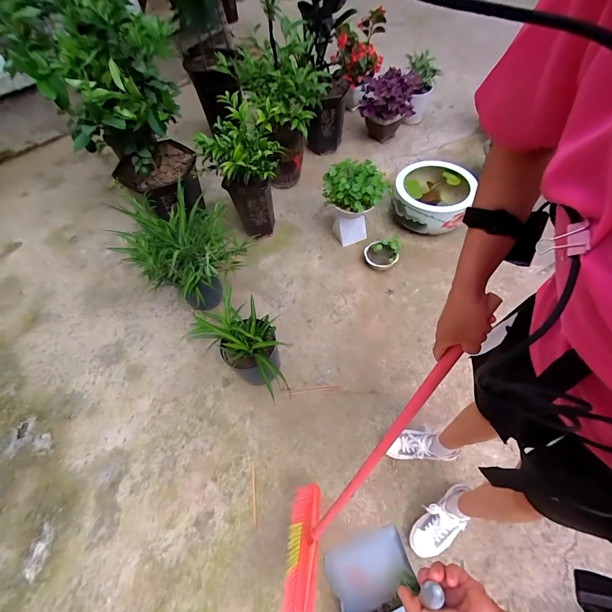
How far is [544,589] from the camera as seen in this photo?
0.885m

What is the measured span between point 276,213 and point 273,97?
590 mm

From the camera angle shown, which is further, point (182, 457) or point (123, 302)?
point (123, 302)

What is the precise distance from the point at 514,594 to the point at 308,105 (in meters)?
2.066

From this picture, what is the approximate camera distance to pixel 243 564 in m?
0.974

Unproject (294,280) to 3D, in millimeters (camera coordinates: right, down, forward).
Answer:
(-59, -133, 1640)

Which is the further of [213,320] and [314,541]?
[213,320]

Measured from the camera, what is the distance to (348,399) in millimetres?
1226

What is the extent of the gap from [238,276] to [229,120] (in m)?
0.669

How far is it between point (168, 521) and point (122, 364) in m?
0.655

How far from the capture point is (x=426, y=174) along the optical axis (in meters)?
1.709

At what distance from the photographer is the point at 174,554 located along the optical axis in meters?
1.004

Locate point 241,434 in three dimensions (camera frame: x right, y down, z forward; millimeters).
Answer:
(-242, 487, 1194)

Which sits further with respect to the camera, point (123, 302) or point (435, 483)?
point (123, 302)

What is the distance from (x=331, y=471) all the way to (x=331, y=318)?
2.047 ft

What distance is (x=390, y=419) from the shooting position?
3.826ft

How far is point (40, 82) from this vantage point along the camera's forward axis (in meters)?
0.963

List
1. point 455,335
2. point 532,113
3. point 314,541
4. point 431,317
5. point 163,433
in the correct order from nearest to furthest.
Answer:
point 532,113, point 455,335, point 314,541, point 163,433, point 431,317

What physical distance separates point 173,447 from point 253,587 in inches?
20.41

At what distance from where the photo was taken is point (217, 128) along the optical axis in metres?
1.344

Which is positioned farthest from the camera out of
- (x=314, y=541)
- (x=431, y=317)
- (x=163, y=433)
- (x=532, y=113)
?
(x=431, y=317)

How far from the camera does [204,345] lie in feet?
4.750

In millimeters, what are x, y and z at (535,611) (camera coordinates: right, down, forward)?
(611, 815, 841)
